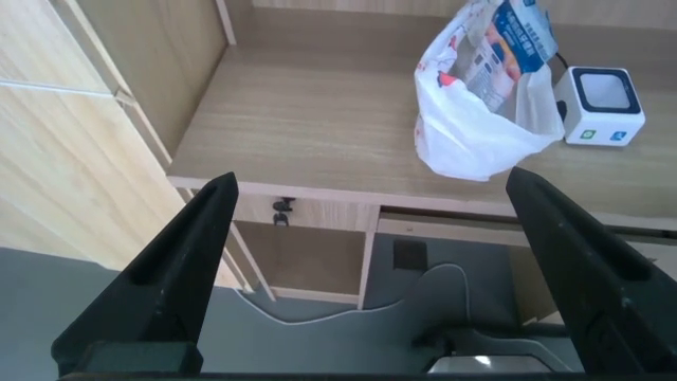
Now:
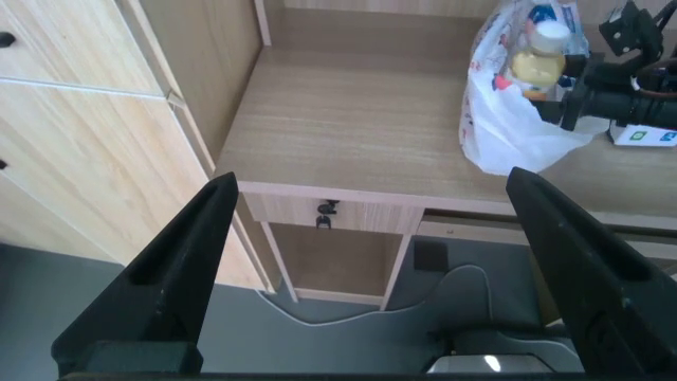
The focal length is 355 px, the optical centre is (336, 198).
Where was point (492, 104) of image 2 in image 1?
[440, 103]
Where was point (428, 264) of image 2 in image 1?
[408, 262]
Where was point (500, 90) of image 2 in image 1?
[446, 88]
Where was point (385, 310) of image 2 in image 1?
[362, 309]
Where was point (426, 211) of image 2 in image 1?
[382, 208]
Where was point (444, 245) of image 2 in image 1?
[424, 243]
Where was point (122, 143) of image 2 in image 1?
[79, 141]
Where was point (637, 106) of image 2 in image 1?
moved
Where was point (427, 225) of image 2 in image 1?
[387, 223]
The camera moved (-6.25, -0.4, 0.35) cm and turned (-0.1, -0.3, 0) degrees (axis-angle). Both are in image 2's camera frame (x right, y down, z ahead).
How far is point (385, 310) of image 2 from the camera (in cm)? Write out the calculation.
Match in image 1: (362, 309)
Lens distortion: small
Corrected for the turn = (362, 309) rotated by (0.1, 0.3, 0) degrees = (364, 308)
Shift in x = 364 - 385 = -21 px
Pixels from centre = 364 - 336 = 28 px
Depth = (focal length · move right - pixels from centre · move ahead) / shift = (355 · (-6.25) - 28 · 0.35) / (-21) = (-2218.75 - 9.8) / (-21) = -2228.55 / (-21) = 106.1 cm
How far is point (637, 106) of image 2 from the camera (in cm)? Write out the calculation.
Match in image 1: it moved, so can't triangulate
Estimated depth ≈ 35.5 cm
